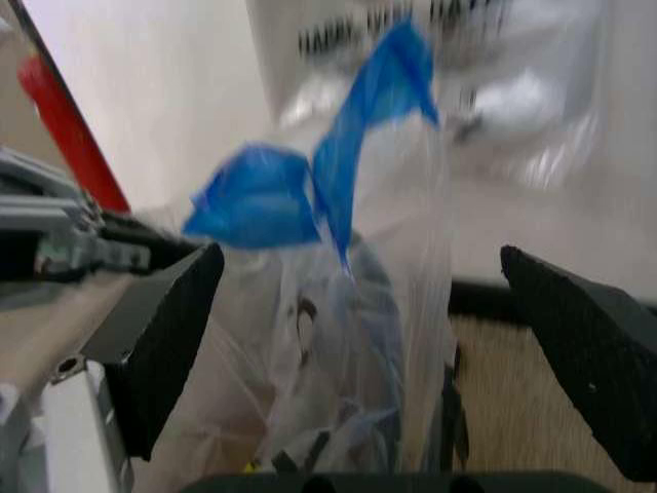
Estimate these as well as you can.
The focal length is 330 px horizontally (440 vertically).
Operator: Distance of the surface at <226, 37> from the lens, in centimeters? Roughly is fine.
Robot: 46 cm
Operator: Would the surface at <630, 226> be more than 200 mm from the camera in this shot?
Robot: yes
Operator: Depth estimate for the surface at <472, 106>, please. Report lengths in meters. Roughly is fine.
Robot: 0.29 m
